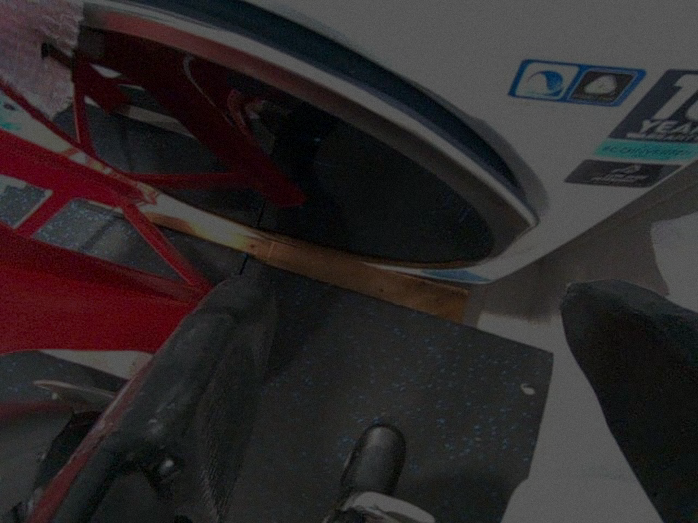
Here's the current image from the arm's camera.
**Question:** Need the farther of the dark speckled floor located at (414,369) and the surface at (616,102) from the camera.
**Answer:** The dark speckled floor located at (414,369).

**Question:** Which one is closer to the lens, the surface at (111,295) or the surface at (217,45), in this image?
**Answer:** The surface at (217,45).

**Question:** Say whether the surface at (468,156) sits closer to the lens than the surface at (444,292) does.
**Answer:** Yes.

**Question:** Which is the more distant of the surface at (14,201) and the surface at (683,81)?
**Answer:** The surface at (14,201).

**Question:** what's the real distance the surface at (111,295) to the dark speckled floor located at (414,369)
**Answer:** 412mm.

